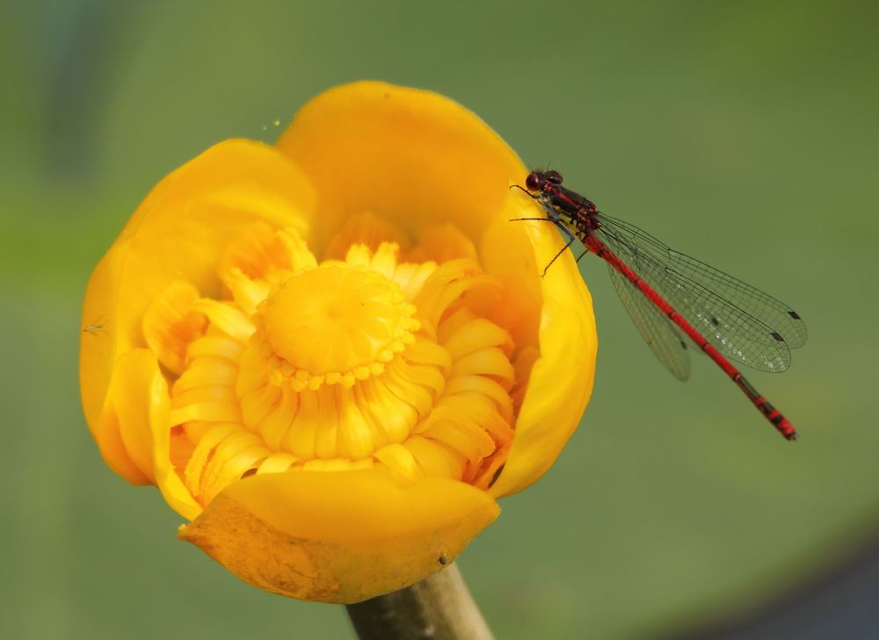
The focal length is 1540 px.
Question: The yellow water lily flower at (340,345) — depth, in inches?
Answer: 5.1 in

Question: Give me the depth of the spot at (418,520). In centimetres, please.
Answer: 11.7 cm

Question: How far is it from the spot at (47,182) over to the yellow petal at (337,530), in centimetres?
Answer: 7.9 cm

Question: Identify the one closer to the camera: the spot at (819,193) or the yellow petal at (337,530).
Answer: the yellow petal at (337,530)

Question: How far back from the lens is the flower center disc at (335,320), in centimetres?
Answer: 13.0 cm

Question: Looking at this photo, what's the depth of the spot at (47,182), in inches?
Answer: 7.0 in

